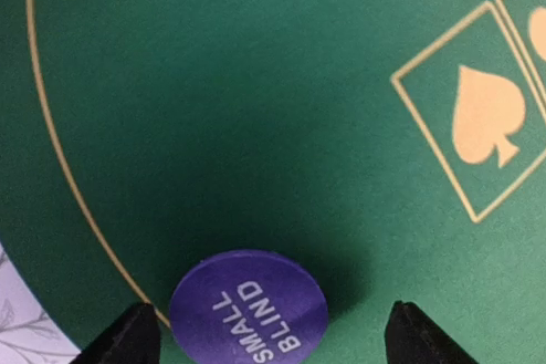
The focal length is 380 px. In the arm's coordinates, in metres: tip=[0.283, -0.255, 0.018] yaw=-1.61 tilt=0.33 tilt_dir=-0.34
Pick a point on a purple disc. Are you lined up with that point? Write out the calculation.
Purple disc: pixel (249, 313)
Going straight down, the gripper lands at: (271, 311)
Gap right in the image ≈ -0.006 m
Gap up in the image ≈ -0.001 m
Image right, in the arm's axes = (cos(yaw), sin(yaw)) = (cos(-1.61), sin(-1.61)) = (-0.039, -0.999)
Image up, in the arm's axes = (-sin(yaw), cos(yaw)) = (0.999, -0.039)
Move = gap right · image right + gap up · image up = -0.006 · (-0.039, -0.999) + (-0.001) · (0.999, -0.039) = (-0.001, 0.006) m
New position = tip + move = (0.283, -0.255) + (-0.001, 0.006) = (0.282, -0.249) m
Length of the move = √((-0.001)² + 0.006²) = 0.006 m
Lined up (within 0.02 m)? 0.006 < 0.02, so yes
